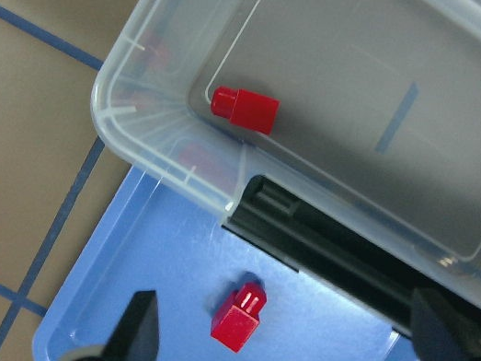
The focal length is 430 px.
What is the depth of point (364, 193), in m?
0.411
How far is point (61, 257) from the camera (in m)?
0.414
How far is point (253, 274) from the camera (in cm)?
42.1
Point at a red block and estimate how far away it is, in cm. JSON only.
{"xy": [236, 320], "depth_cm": 39.1}
